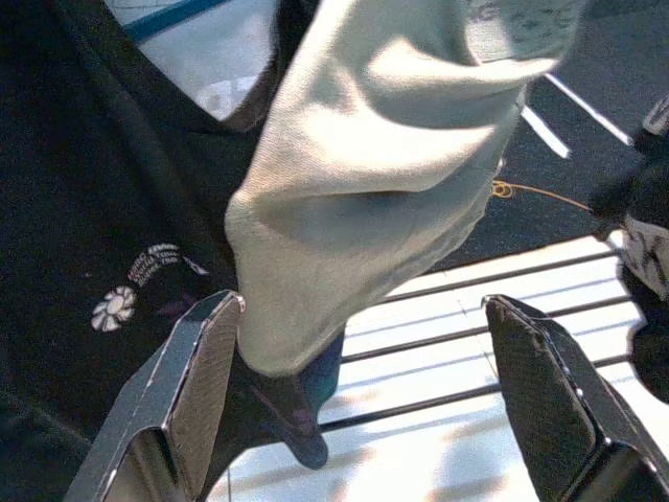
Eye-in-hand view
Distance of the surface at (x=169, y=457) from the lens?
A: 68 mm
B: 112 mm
A
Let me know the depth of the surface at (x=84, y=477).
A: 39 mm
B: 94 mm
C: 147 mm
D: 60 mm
D
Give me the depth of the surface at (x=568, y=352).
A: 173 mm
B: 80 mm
B
